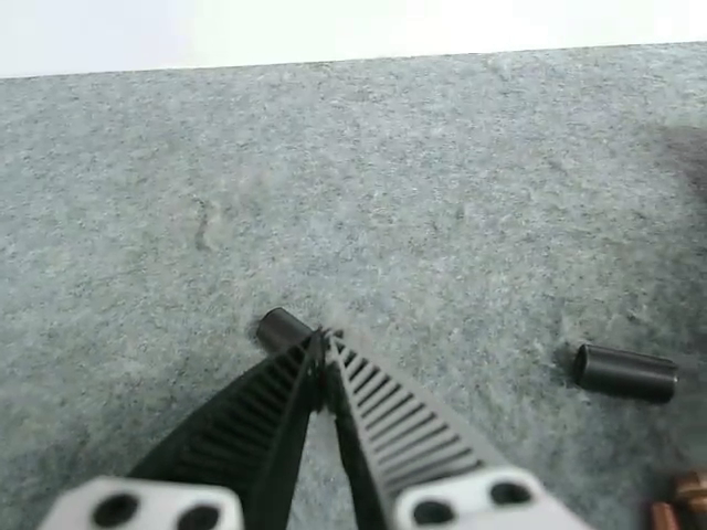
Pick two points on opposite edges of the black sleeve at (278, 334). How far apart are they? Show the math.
Real span ≈ 1.9 cm
Edges: (264, 349), (295, 317)
Apparent span = √((295 − 264)² + (349 − 317)²) = 45 px
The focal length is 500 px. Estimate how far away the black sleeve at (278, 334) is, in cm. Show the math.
Distance from the camera = focal length × real span / apparent span = 500 × 1.9 / 45 = 21.1 cm
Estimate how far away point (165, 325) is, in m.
0.24
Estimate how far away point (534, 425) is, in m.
0.20
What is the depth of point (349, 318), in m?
0.23
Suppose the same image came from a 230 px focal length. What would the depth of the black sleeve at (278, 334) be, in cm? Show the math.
Distance from the camera = focal length × real span / apparent span = 230 × 1.9 / 45 = 9.7 cm
